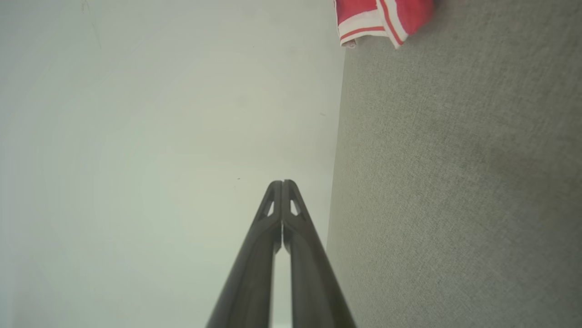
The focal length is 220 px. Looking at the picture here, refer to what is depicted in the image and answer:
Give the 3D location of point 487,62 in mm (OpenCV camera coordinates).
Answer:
(122, -73, 133)

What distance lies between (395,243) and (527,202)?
14.4cm

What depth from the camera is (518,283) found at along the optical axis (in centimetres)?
12.0

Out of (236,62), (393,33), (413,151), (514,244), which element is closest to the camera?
(514,244)

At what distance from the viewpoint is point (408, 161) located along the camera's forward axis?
217 mm

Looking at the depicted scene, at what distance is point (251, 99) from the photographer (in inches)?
19.95

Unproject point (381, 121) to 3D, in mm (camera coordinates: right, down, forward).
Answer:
(110, -71, 270)

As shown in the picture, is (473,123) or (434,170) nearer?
(473,123)

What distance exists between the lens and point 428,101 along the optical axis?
18.6 cm

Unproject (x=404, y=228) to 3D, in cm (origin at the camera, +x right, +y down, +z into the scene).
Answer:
(11.6, 4.9, 22.7)

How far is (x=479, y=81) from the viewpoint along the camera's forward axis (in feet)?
0.46

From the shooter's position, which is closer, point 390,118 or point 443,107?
point 443,107

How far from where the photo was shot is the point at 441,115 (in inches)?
6.76

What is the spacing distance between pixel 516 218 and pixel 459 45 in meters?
0.12

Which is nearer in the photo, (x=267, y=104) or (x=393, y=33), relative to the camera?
(x=393, y=33)

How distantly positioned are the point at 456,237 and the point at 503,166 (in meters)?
0.06

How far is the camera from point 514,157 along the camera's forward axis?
0.12 meters

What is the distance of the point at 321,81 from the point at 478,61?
1.328 feet

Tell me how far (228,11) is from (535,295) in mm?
581

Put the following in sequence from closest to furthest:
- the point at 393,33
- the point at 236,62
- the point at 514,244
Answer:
the point at 514,244
the point at 393,33
the point at 236,62

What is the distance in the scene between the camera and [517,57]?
0.12 meters

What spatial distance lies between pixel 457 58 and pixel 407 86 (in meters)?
0.06

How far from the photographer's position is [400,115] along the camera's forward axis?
230 millimetres
